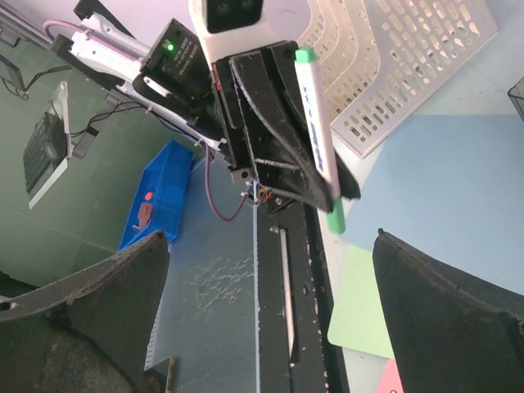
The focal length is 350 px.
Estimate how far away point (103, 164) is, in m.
1.74
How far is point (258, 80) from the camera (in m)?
0.24
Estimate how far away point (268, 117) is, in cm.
23.7
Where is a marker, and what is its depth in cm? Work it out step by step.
Position in the image: (318, 132)
Edges: (304, 48), (336, 232)
Size in pixels = √((336 - 304)² + (232 - 48)²) = 187 px
True size ≈ 11.6 cm
Distance = focal length · true size / size in pixels = 350 · 11.6 / 187 = 21.7 cm
